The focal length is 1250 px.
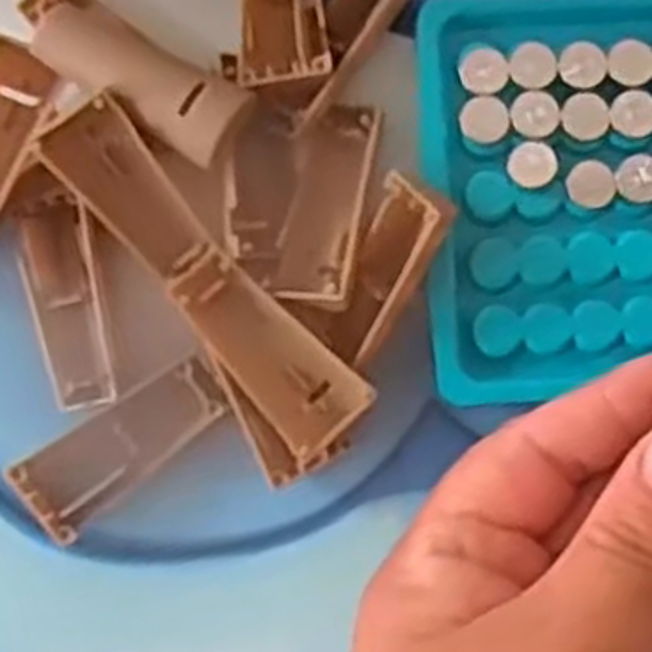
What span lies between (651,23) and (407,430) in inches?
4.54

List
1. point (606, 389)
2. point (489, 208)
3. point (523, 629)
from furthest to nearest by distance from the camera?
1. point (489, 208)
2. point (606, 389)
3. point (523, 629)

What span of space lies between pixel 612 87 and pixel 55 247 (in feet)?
0.443

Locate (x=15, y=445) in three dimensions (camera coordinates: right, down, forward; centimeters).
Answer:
(-7.1, 2.7, 30.4)

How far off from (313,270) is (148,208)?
4.1 cm

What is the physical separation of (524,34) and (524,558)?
125 millimetres

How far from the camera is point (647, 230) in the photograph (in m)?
0.287

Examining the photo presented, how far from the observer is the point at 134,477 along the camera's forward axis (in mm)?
296

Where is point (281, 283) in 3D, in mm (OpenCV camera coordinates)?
(-10, -10, 290)

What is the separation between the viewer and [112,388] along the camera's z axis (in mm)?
295

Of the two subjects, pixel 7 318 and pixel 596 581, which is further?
pixel 7 318

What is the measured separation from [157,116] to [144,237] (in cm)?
3.0

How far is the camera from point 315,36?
289 mm

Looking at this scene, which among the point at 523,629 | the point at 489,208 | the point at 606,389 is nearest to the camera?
the point at 523,629

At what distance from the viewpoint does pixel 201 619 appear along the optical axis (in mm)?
301

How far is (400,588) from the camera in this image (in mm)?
250

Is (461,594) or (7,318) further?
(7,318)

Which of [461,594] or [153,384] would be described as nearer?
[461,594]

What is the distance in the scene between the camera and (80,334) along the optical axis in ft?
0.982

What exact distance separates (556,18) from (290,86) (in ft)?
0.219

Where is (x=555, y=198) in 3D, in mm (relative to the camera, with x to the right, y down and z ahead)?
(54, -30, 287)

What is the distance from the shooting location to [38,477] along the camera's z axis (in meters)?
0.293

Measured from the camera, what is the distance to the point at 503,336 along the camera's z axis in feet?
0.946
